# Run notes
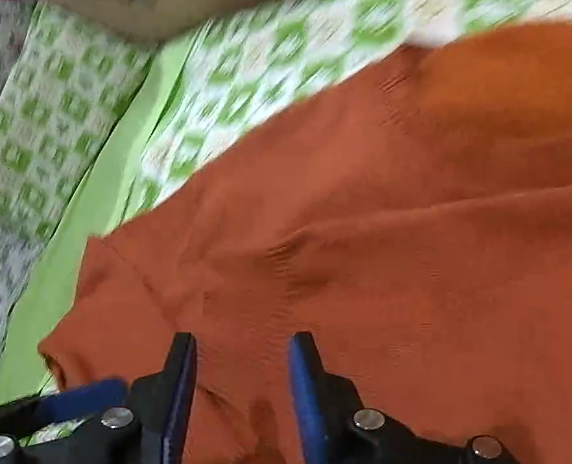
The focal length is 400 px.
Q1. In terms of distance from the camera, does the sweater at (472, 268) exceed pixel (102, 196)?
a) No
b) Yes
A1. a)

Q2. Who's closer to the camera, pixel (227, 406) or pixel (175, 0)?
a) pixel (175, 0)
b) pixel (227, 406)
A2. b)

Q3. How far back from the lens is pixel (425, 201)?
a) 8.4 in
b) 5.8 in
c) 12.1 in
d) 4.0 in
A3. b)

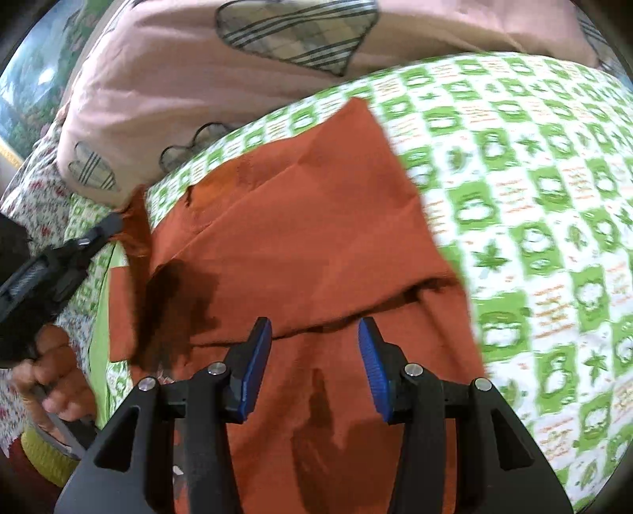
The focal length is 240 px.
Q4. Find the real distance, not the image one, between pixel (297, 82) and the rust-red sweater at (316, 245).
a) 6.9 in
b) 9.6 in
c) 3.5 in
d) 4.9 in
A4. b)

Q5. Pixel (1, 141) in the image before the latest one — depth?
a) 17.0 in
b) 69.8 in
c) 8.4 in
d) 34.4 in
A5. a)

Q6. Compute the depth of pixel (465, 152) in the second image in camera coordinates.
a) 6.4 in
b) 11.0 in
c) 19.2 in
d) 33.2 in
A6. a)

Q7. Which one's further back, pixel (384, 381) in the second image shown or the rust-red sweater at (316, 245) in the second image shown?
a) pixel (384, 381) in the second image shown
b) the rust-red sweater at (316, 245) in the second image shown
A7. b)

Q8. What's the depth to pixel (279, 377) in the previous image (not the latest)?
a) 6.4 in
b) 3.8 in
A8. a)

